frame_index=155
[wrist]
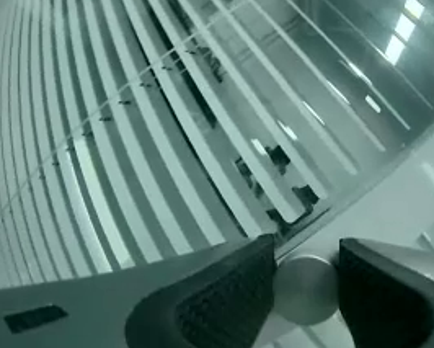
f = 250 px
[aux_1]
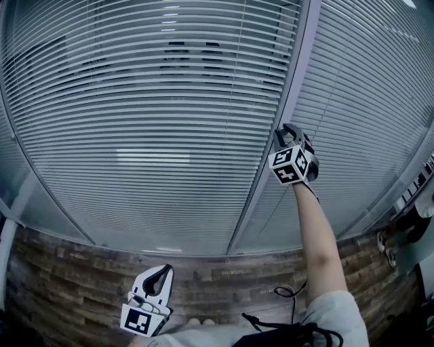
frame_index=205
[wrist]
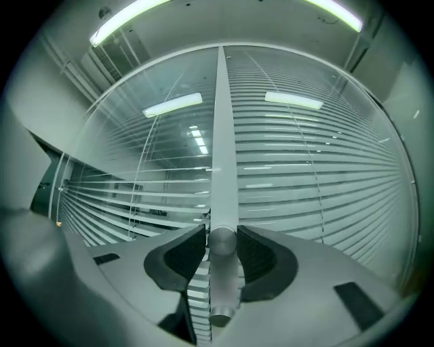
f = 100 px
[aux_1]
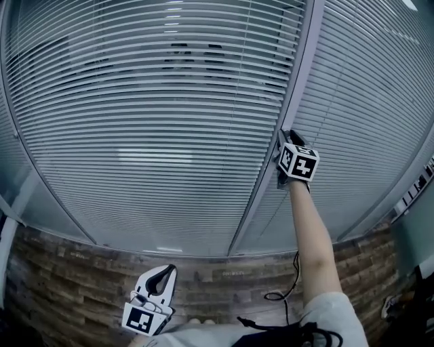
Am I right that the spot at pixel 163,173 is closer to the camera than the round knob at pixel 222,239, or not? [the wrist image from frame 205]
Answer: no
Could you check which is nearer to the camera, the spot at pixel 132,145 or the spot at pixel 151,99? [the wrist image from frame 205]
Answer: the spot at pixel 132,145
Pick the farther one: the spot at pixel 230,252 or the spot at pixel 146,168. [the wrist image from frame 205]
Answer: the spot at pixel 146,168
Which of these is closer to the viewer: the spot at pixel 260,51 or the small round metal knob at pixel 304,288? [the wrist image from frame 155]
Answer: the small round metal knob at pixel 304,288
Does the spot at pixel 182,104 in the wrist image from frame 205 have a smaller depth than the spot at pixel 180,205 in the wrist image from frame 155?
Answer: no
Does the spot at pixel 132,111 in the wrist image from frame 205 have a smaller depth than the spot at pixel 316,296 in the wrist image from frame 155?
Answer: no
